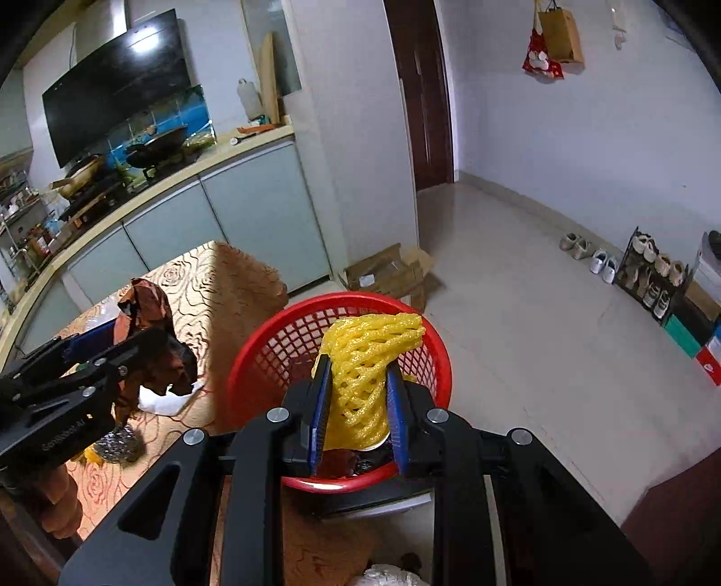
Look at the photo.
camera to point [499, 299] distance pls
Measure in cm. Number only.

111.7

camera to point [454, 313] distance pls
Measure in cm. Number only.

111.3

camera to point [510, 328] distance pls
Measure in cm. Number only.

99.7

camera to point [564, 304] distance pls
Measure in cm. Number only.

101.3

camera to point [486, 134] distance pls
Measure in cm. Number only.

159.8

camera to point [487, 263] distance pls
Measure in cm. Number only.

130.2

